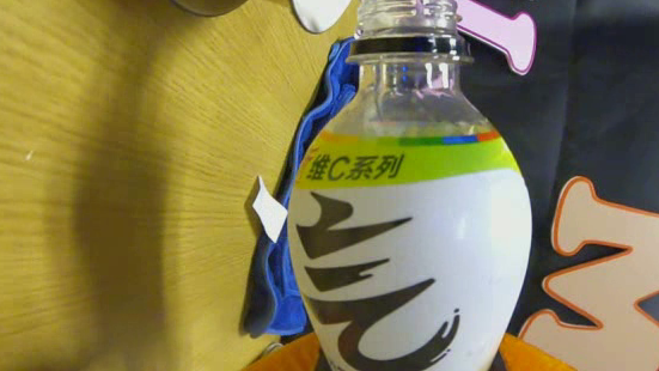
Report the point-to-point distance between the bottle seen at (x=409, y=259) and point (x=642, y=176). (Unit: mm)
Answer:
609
How much distance lies between point (x=194, y=123) and point (x=557, y=176), point to point? (Unit: mm)
Answer:
510
Between point (x=656, y=128) and the bottle seen at (x=409, y=259), what's closest to the camera?
Answer:
bottle seen at (x=409, y=259)
Give the depth of point (x=202, y=166) relative to the camera. (Unit: mm)
Answer:
216
Checking: how far is point (x=202, y=166) from point (x=153, y=126)? (Unit: mm)
Answer:
59
distance from camera to point (x=557, y=176)? (Unit: mm)
Answer:
496
Of point (x=623, y=296) and point (x=194, y=123), which has the smaller depth?
Answer:
point (x=194, y=123)
I need to know which of point (x=153, y=126) and point (x=642, y=176) is farther from the camera.
Answer:
point (x=642, y=176)
